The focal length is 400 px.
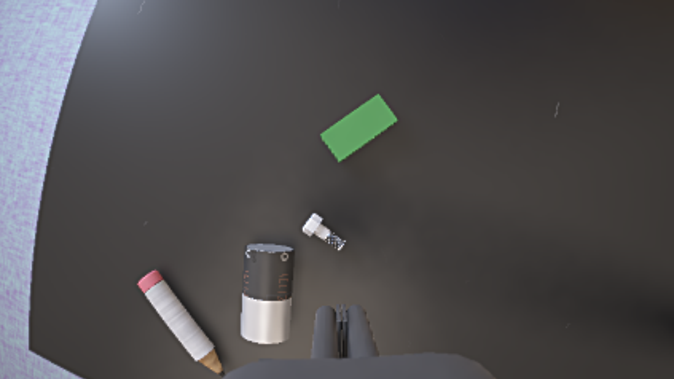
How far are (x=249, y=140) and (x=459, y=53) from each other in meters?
0.166

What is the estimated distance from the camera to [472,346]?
271 mm

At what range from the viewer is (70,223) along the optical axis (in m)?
0.270

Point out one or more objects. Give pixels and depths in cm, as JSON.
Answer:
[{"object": "bolt", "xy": [322, 231], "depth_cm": 26.1}, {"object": "battery", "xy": [266, 293], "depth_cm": 23.8}, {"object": "block", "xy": [359, 128], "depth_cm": 25.9}, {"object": "marker", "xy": [180, 320], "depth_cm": 25.3}]

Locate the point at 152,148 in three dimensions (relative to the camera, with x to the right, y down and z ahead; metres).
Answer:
(-0.137, -0.030, 0.271)

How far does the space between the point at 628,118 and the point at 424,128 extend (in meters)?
0.190

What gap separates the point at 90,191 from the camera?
10.63 inches

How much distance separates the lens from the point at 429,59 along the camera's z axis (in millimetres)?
273

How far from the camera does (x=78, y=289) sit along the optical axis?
0.883ft

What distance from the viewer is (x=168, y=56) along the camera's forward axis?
272 millimetres

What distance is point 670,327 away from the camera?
0.273 meters

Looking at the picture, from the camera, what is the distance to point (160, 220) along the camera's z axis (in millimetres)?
270

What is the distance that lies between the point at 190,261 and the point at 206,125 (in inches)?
3.91

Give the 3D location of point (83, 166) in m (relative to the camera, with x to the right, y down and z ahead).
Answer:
(-0.201, -0.019, 0.270)
